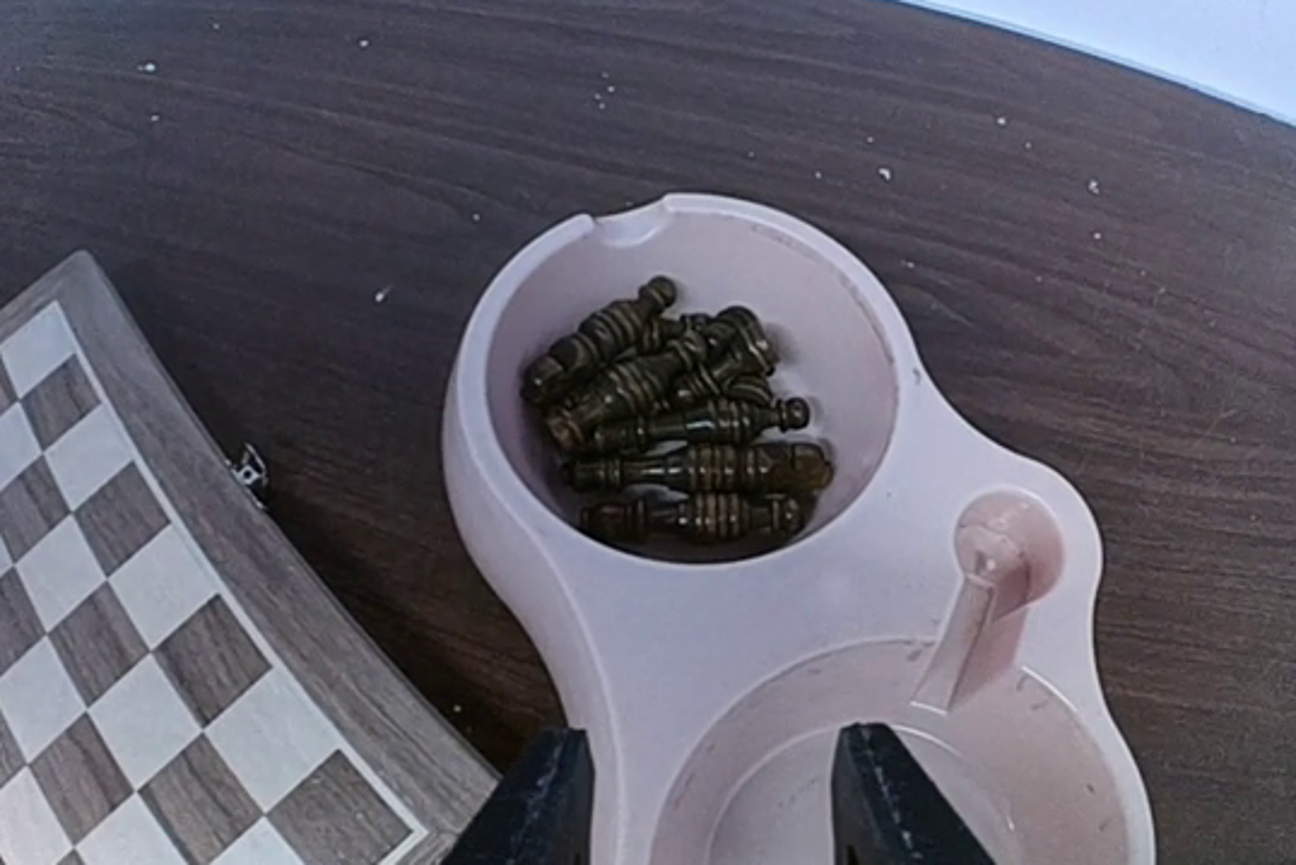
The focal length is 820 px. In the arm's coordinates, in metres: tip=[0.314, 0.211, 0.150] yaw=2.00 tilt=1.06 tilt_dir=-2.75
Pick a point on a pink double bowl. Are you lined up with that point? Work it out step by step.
Pink double bowl: pixel (894, 565)
Where the gripper would land, going straight down: (694, 810)
Gap right in the picture ≈ 0.052 m
Gap up in the picture ≈ 0.061 m
Picture right, in the arm's axes = (cos(yaw), sin(yaw)) = (cos(2.00), sin(2.00)) = (-0.416, 0.909)
Picture up, in the arm's axes = (-sin(yaw), cos(yaw)) = (-0.909, -0.416)
Move = gap right · picture right + gap up · picture up = 0.052 · (-0.416, 0.909) + 0.061 · (-0.909, -0.416) = (-0.077, 0.022) m
Target = tip + move = (0.314, 0.211) + (-0.077, 0.022) = (0.237, 0.233) m
Length of the move = √((-0.077)² + 0.022²) = 0.080 m
Lined up (within 0.02 m)? 0.080 ≥ 0.02, so no
